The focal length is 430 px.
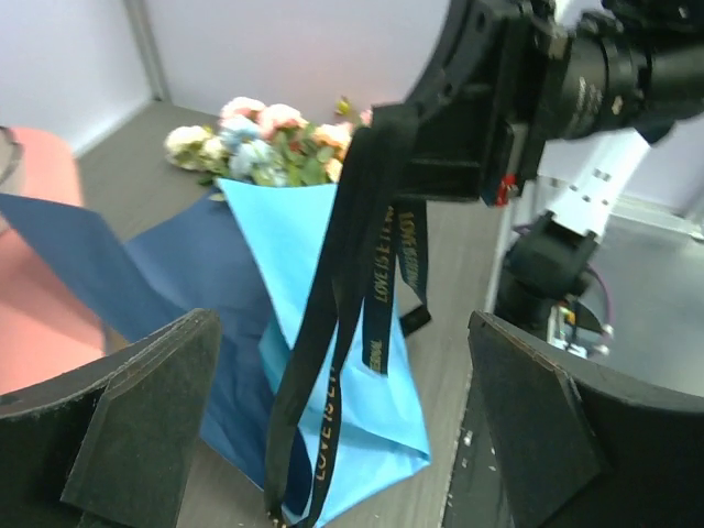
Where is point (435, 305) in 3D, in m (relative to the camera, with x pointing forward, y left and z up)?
(0.559, -0.106, -0.050)

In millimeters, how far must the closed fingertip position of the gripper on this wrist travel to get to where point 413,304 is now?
396

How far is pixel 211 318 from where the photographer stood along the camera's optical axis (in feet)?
0.462

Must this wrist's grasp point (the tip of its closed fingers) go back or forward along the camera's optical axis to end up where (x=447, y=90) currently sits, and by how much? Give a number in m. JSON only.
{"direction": "forward", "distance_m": 0.063}

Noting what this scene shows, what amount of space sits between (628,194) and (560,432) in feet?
2.494

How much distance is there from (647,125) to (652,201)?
575 millimetres

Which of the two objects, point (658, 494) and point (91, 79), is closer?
point (658, 494)

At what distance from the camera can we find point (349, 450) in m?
0.417

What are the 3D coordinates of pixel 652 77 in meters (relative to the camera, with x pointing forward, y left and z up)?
(0.211, -0.148, 0.093)

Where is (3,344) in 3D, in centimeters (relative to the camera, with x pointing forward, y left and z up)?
(28.1, 23.0, -5.2)

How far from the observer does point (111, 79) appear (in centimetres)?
78.4

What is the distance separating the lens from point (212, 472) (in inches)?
16.29

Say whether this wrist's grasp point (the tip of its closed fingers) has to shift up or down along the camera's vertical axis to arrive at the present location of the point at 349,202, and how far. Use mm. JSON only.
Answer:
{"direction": "up", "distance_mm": 53}

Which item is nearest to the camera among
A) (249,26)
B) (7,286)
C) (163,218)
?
(7,286)

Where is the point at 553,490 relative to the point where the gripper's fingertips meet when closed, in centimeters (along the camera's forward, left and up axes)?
(-6.0, -4.5, -2.9)

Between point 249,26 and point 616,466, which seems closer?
point 616,466

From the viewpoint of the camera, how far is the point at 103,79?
0.770m

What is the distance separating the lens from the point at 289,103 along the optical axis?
81.4 centimetres

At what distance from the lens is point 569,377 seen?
0.281 feet

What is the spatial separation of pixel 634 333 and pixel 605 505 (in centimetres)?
57.0

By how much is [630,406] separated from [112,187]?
0.759m

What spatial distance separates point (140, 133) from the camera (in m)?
0.779

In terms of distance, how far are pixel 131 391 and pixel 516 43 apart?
7.74 inches

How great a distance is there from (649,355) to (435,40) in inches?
20.79

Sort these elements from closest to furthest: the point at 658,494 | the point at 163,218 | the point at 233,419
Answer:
the point at 658,494, the point at 233,419, the point at 163,218

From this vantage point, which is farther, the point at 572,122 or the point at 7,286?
the point at 7,286

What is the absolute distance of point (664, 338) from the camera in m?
0.542
